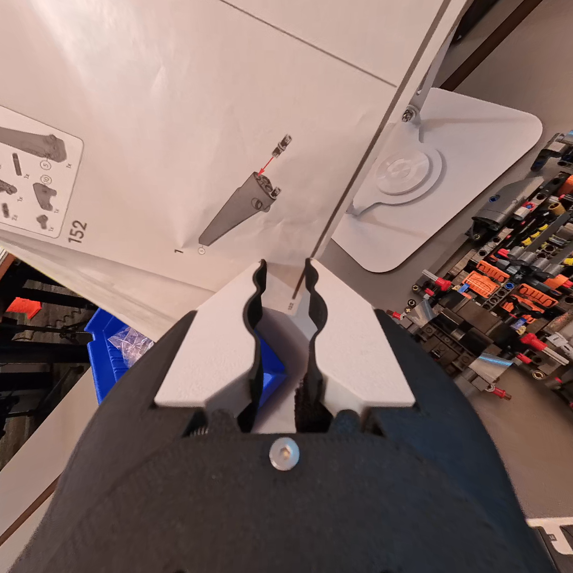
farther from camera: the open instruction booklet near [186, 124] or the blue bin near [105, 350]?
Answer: blue bin
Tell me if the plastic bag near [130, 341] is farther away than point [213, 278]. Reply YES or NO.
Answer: YES
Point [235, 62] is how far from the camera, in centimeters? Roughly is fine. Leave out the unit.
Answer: 11
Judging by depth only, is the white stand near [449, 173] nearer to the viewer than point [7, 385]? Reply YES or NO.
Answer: YES
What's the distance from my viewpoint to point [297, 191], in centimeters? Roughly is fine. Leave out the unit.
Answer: 13
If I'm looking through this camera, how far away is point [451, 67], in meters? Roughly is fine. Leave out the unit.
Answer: 0.31
